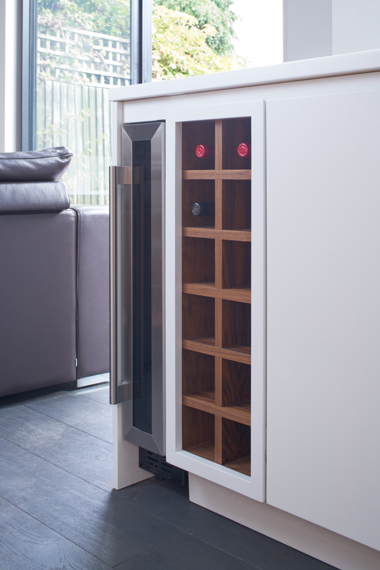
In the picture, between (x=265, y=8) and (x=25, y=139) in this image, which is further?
(x=265, y=8)

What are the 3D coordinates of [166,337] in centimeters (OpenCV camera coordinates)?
(-5, 12, 142)

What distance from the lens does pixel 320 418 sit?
112cm

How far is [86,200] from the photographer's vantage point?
12.6ft

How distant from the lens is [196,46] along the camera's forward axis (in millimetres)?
9211

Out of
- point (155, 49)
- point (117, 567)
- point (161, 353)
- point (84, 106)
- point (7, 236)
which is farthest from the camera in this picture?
point (155, 49)

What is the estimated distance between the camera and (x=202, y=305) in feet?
4.84

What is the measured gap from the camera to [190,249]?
1434 millimetres

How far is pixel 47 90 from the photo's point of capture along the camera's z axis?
4.09m

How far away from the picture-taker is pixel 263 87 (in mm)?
1181

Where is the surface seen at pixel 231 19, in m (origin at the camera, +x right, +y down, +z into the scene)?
(0.65, -4.14, 9.54)

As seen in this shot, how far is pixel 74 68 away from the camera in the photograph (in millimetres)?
3902

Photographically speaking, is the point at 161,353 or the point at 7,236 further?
the point at 7,236

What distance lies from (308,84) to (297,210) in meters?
0.23

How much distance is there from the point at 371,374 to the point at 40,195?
1550mm

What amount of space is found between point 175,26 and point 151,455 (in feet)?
28.0

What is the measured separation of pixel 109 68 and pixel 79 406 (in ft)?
7.30

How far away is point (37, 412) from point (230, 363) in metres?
1.05

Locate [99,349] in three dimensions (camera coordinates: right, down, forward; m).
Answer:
(-0.36, 0.26, 2.47)

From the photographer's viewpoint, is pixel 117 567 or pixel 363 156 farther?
pixel 117 567

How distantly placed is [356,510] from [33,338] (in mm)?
1490

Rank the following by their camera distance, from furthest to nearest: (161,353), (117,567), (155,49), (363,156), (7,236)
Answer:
(155,49) → (7,236) → (161,353) → (117,567) → (363,156)

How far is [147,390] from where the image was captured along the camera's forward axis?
150 cm
